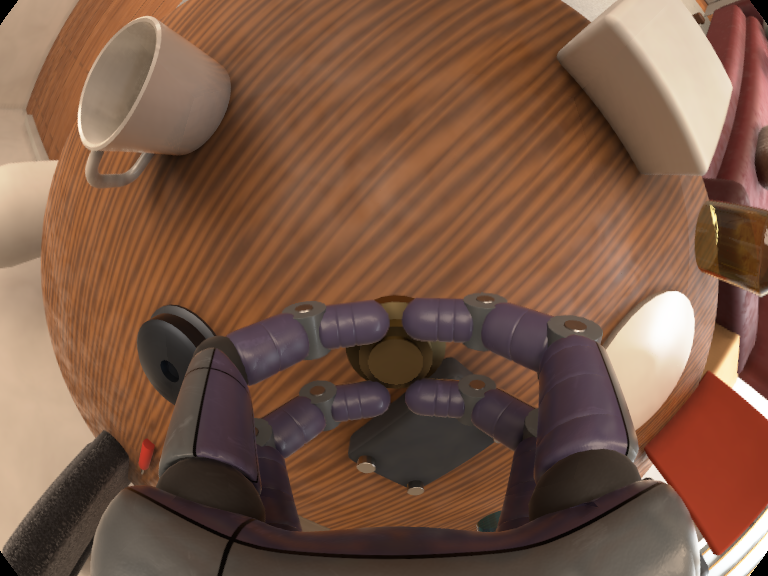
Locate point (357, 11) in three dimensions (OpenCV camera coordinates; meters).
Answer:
(-0.020, -0.204, 0.135)

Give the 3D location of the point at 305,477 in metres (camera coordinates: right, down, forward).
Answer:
(-0.092, 0.223, 0.269)

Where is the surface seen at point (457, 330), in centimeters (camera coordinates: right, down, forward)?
(2.9, 1.7, 10.9)

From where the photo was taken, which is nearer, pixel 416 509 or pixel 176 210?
pixel 176 210

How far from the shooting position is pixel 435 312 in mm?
112

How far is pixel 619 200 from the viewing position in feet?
0.55

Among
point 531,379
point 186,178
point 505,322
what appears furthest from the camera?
point 531,379

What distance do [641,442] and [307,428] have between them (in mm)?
500

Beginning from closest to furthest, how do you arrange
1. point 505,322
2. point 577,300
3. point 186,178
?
1. point 505,322
2. point 186,178
3. point 577,300

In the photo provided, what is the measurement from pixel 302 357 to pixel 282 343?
1.2 cm

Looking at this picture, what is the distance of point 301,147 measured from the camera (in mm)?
169

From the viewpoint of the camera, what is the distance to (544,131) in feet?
0.52

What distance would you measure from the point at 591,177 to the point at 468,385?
0.18m

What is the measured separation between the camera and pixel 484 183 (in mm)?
173

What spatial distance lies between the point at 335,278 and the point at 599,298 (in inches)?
8.76

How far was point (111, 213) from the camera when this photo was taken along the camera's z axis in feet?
0.60

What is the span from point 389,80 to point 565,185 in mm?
147

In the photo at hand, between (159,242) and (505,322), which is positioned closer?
(505,322)

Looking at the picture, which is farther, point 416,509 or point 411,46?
point 416,509

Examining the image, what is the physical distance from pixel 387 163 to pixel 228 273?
0.477 feet

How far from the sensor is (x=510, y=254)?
0.19 m

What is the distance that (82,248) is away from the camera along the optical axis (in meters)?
0.19

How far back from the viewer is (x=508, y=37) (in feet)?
0.45
